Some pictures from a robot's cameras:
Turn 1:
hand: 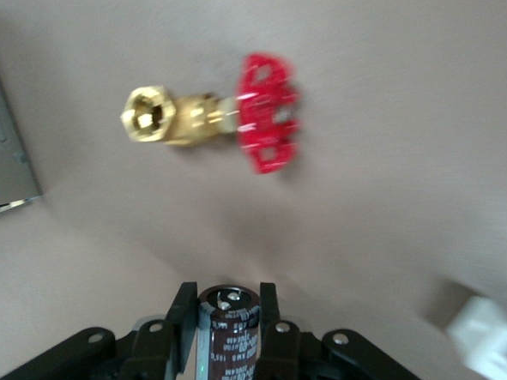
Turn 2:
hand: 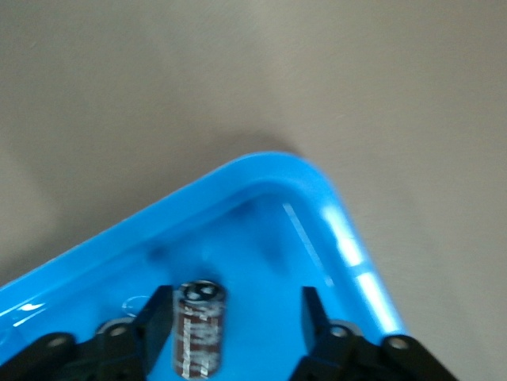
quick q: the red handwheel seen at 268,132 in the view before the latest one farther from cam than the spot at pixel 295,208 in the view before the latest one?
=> No.
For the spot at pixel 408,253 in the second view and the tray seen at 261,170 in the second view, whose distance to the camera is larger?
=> The spot at pixel 408,253 in the second view.
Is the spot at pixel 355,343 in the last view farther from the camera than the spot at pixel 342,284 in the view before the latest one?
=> No.
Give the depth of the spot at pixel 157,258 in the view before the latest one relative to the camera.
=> 19.7 centimeters.
